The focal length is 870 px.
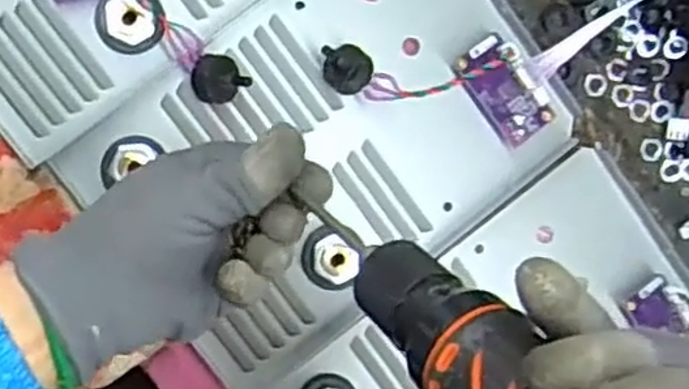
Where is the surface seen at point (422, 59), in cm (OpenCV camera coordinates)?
(4.6, -8.0, 51.6)

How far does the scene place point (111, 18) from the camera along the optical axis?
47.7cm

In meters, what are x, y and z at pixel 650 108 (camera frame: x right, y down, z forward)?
(0.193, -0.054, 0.551)

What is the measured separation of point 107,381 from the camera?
50.9 centimetres

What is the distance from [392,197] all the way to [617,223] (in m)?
0.146

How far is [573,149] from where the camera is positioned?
0.529 metres

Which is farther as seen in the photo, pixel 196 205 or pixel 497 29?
pixel 497 29

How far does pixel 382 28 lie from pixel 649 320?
0.245 meters

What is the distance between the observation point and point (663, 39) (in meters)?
0.541

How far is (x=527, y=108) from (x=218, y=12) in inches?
7.47

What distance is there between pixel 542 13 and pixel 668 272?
179 millimetres

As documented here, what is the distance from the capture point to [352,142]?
1.683 ft

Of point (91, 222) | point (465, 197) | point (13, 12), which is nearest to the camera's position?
point (91, 222)

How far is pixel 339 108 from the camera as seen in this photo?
509 millimetres

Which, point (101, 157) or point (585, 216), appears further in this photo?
point (585, 216)

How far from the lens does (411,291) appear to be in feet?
0.949

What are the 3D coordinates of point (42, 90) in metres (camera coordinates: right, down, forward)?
(-0.169, -0.058, 0.479)

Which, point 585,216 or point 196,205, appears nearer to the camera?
point 196,205

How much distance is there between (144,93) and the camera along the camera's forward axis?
1.601 feet

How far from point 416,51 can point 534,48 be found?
6.8 cm

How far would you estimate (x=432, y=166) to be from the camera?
0.523 meters

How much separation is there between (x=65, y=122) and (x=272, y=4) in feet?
0.442

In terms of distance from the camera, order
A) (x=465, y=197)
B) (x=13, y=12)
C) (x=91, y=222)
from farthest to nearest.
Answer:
1. (x=465, y=197)
2. (x=13, y=12)
3. (x=91, y=222)
